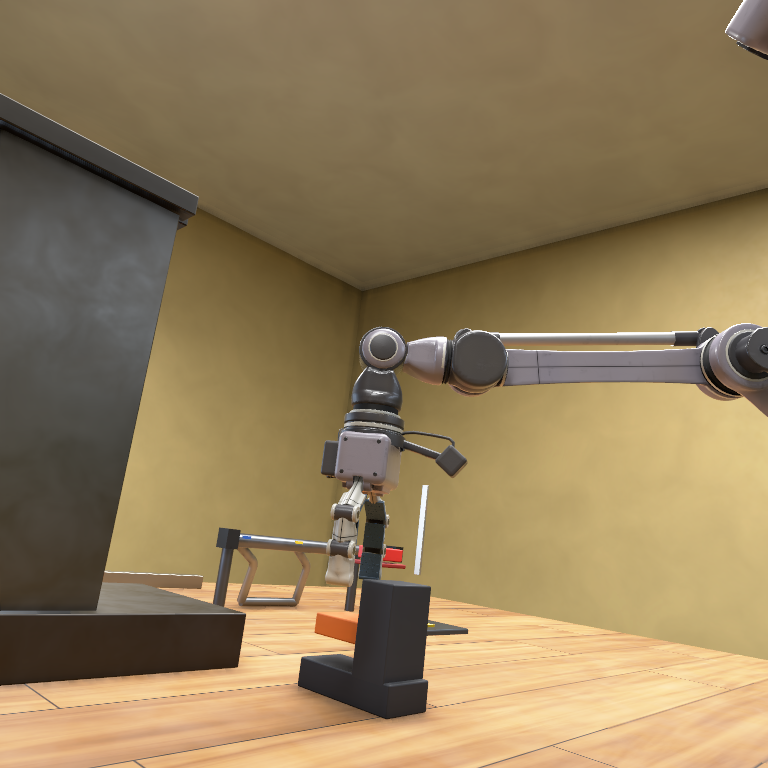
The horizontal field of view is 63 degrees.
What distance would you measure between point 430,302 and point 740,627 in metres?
2.811

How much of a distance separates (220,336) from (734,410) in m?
3.062

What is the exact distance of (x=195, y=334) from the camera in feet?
13.343

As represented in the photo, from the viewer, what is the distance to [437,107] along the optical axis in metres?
2.942

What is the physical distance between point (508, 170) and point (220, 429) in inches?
94.32

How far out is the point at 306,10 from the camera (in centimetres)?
248.0

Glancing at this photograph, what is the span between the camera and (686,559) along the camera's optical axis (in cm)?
306.6

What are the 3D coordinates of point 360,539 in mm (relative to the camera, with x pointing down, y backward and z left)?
(1127, -4555, 170)

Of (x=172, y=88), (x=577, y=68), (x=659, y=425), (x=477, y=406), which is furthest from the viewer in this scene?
(x=477, y=406)

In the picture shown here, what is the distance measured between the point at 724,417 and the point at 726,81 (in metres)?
1.531

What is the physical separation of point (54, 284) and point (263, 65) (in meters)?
2.556

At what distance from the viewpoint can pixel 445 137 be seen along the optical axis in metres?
3.152

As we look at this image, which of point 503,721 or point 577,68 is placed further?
point 577,68

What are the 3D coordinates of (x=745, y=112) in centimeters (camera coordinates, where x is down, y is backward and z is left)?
(-118.7, -274.7, -158.0)

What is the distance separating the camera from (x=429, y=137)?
3.166m

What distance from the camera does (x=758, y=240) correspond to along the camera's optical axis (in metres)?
3.215

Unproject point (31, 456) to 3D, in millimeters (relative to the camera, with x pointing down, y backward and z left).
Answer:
(69, -599, 336)

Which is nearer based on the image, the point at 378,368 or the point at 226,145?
the point at 378,368

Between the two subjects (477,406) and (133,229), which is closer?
(133,229)

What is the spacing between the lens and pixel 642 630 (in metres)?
3.119

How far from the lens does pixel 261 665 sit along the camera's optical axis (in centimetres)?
75.0

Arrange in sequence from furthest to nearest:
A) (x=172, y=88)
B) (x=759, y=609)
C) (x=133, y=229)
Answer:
(x=172, y=88)
(x=759, y=609)
(x=133, y=229)

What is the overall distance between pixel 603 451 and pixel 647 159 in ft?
5.050
